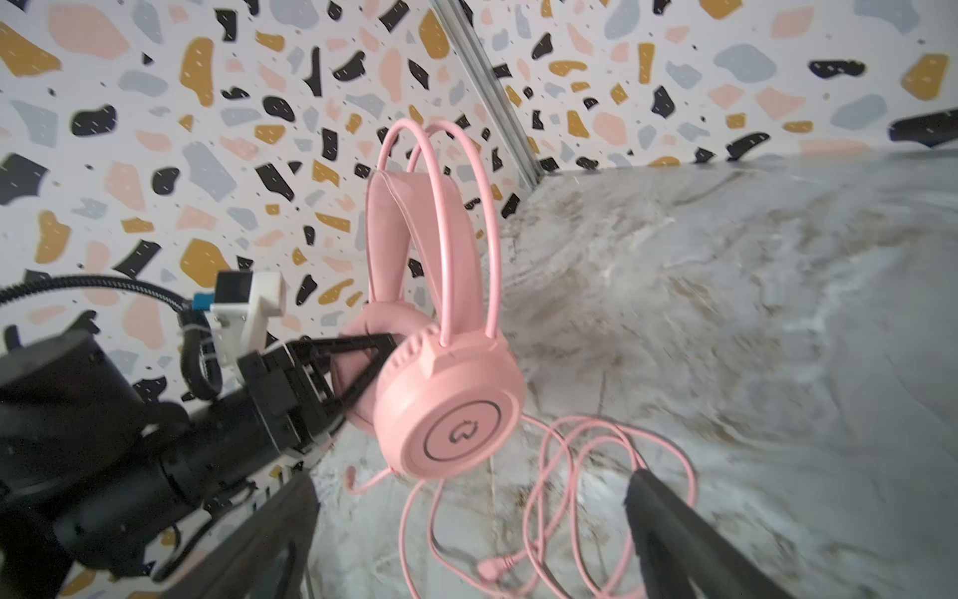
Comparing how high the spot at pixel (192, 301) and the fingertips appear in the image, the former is higher.
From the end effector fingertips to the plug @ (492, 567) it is 28.2 cm.
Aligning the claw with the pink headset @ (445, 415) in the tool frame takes 1.3 cm left and 5.1 cm down.
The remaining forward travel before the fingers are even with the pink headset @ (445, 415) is 7.7 cm.
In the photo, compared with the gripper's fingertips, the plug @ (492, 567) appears lower.
